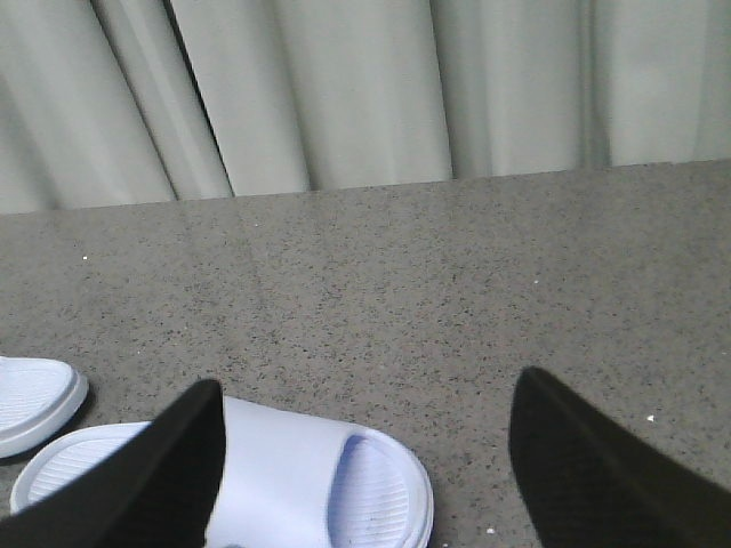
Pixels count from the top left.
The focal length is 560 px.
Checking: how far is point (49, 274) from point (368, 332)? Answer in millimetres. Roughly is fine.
roughly 364 millimetres
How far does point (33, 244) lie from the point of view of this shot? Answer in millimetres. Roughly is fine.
roughly 643 millimetres
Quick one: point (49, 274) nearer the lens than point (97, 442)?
no
